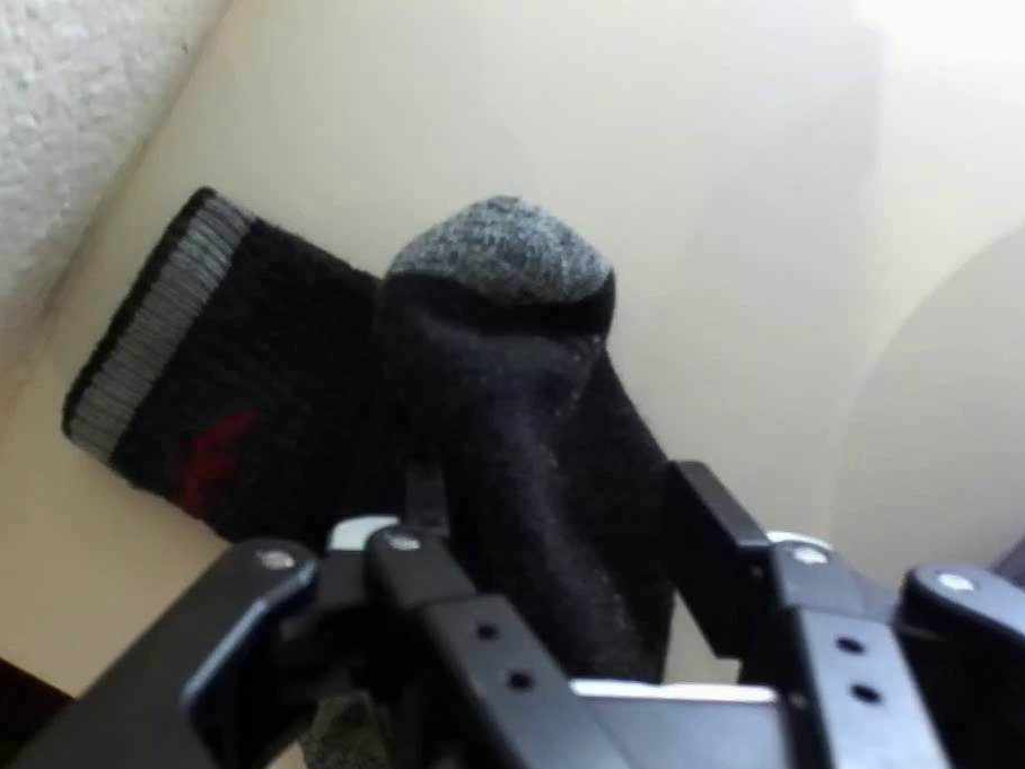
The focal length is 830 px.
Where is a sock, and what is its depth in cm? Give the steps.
Position in the image: (216, 396)
Edges: (176, 504), (314, 247)
Size in the image = sqrt((314 - 176)^2 + (504 - 247)^2) = 292 px
Actual size: about 7.2 cm
Depth = focal length * actual size / size in the image = 830 * 7.2 / 292 = 20.5 cm
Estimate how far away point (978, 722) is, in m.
0.116
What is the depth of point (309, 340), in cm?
20.7
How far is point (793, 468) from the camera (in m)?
0.212
